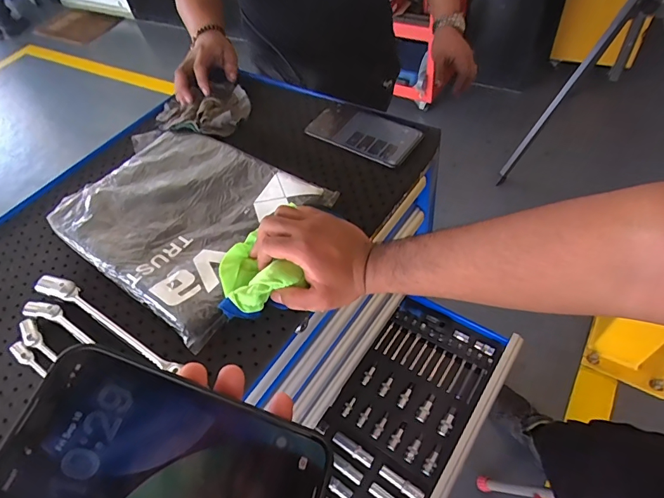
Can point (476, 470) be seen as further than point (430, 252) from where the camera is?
Yes

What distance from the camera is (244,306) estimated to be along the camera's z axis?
423 mm

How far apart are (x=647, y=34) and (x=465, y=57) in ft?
3.919

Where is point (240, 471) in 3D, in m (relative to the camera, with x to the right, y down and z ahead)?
(-0.046, 0.112, 0.214)

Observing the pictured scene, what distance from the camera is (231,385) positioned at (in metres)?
0.227

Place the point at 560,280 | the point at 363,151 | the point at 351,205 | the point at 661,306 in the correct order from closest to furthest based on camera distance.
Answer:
the point at 661,306 → the point at 560,280 → the point at 351,205 → the point at 363,151

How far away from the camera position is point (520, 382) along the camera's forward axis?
1358 millimetres

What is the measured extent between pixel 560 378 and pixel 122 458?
142.6 centimetres

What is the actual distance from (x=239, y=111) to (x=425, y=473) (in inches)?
26.19

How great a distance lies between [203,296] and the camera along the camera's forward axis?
0.458m

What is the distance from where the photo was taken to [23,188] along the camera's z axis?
7.362 ft

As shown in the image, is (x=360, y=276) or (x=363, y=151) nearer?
(x=360, y=276)

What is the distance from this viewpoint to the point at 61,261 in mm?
540

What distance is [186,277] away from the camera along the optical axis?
0.483m

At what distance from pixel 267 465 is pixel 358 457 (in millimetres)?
560

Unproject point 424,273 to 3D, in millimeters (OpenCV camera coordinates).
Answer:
(85, 22, 389)

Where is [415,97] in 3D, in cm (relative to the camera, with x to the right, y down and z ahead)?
(42.1, -76.2, 211.5)

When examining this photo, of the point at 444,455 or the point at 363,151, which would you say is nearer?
the point at 363,151

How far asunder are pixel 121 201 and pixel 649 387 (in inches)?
57.71

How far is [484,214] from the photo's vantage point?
184.3 centimetres

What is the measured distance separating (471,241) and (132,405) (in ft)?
0.922

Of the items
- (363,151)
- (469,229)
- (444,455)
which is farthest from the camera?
(444,455)

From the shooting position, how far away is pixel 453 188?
1.822m
